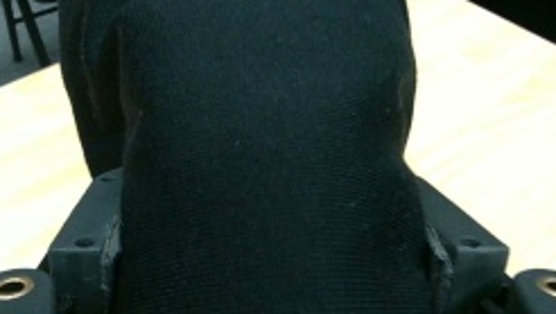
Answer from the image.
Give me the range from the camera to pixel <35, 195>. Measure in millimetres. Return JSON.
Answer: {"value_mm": 290}
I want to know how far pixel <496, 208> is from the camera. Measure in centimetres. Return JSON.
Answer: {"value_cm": 32.5}
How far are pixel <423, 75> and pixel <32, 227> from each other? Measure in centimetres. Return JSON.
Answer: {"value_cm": 31.2}
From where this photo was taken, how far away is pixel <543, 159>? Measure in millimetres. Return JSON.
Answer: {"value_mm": 361}
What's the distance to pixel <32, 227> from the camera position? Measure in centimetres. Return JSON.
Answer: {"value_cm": 27.5}
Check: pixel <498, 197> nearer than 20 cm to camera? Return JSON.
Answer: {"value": false}
